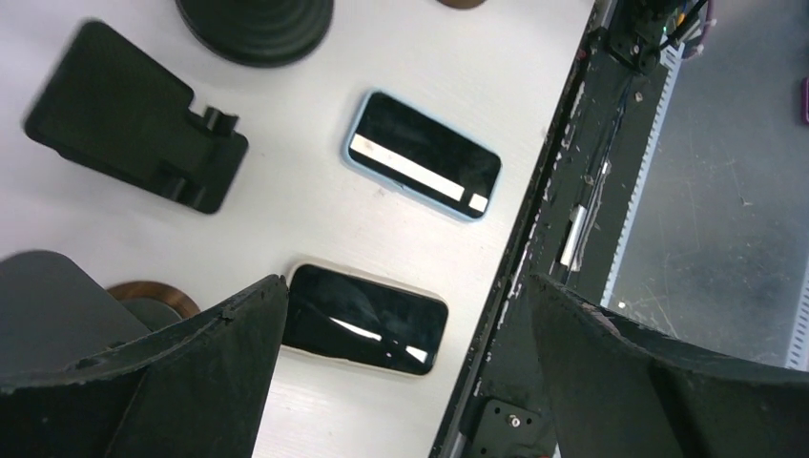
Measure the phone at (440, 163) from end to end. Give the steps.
Actual size ≈ 14.7 cm
Edge pixels: (355, 121), (493, 190)
Size in pixels = √((493 − 355)² + (190 − 121)²) = 154 px
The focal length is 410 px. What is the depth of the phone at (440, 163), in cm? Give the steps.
Distance from the camera = focal length × actual size ÷ size in pixels = 410 × 14.7 ÷ 154 = 39.1 cm
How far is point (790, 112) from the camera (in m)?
0.60
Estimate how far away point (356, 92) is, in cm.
37.2
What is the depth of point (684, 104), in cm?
52.1
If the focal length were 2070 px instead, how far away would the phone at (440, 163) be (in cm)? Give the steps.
Distance from the camera = focal length × actual size ÷ size in pixels = 2070 × 14.7 ÷ 154 = 197.6 cm
